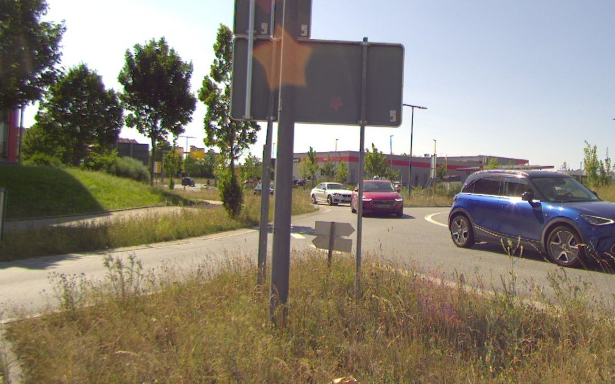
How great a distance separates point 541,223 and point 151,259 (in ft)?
22.0

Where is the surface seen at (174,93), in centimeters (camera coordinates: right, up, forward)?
(-685, 496, 2811)

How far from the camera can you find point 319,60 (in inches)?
223

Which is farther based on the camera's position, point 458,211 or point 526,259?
point 458,211

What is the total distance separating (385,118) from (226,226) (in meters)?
9.57

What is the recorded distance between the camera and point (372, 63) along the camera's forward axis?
18.5 feet

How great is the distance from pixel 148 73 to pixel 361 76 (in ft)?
77.8

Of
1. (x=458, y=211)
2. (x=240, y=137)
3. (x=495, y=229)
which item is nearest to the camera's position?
(x=495, y=229)

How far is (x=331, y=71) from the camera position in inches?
226

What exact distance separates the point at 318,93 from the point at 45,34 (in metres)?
13.3

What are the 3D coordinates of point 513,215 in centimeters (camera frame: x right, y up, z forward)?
(384, -44, 928)

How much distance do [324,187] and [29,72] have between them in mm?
19195

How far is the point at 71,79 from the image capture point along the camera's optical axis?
45069 mm

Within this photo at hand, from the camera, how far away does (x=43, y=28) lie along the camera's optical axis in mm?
16607

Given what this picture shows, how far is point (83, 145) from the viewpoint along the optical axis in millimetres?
48074

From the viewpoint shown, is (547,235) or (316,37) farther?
(547,235)

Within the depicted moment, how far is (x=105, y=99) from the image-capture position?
154 ft

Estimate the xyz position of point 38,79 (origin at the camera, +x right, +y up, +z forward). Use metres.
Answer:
(-7.80, 3.20, 16.33)

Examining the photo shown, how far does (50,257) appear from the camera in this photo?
9.52 metres

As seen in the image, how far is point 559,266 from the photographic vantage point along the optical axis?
7.80 metres

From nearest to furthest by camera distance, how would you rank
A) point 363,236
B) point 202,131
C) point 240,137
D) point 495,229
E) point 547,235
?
point 547,235 < point 495,229 < point 363,236 < point 202,131 < point 240,137

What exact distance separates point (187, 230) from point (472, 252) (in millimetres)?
7228

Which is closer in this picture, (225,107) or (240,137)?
(225,107)
